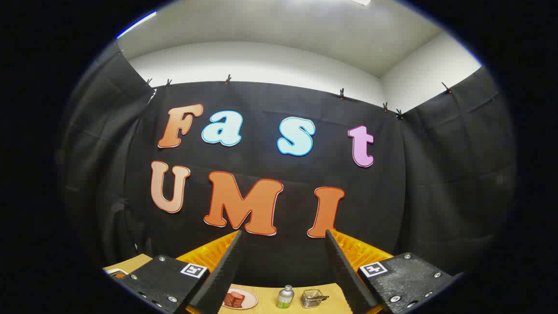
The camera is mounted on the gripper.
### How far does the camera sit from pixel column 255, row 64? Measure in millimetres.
1541 mm

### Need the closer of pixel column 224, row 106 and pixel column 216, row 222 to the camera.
pixel column 216, row 222

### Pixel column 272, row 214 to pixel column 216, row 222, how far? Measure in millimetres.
277 mm

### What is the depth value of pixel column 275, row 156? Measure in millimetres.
767 mm

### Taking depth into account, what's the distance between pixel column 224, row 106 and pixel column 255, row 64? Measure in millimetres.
1118 mm

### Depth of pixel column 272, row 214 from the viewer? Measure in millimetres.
674 mm

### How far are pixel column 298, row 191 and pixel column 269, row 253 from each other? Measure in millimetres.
377 mm

